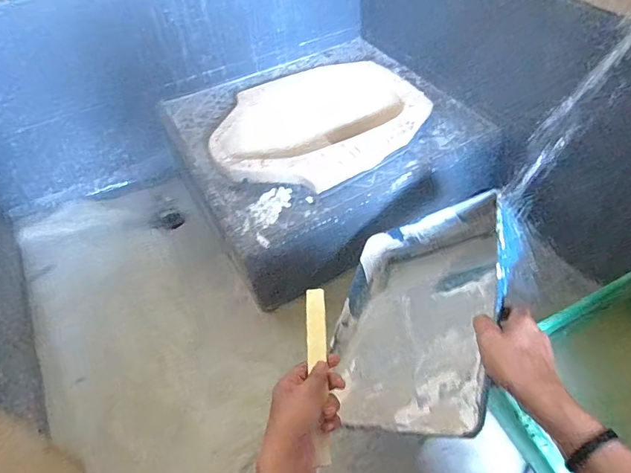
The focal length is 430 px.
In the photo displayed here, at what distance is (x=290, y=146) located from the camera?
105.2 cm

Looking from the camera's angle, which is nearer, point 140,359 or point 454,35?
point 140,359

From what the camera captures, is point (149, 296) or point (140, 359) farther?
point (149, 296)

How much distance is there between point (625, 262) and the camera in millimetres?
805

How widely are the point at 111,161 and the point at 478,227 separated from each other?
97.2cm

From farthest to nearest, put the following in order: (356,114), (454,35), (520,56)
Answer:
(356,114) > (454,35) > (520,56)

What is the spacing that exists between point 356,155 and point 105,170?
73.0cm

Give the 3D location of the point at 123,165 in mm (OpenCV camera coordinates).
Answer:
(-525, -195, 1204)

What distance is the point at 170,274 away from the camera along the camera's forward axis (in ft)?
3.386

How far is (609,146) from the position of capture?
2.462 ft

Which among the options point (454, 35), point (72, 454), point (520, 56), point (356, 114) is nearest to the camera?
point (72, 454)

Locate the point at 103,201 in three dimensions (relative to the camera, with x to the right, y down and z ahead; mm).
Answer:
(-579, -94, 1199)

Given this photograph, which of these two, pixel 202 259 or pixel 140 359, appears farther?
pixel 202 259

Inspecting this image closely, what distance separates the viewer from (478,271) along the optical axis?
2.125 ft

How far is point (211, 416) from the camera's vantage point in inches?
31.12

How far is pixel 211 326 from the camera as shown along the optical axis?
92.1 centimetres

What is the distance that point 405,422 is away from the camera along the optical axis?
52.0 cm

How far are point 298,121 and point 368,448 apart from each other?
729mm

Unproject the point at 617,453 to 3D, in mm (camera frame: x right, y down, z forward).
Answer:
(258, 185, 357)

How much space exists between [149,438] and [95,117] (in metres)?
0.789

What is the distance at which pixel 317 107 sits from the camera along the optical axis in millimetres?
1059

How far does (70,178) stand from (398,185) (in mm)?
868

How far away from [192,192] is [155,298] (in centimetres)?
34.1
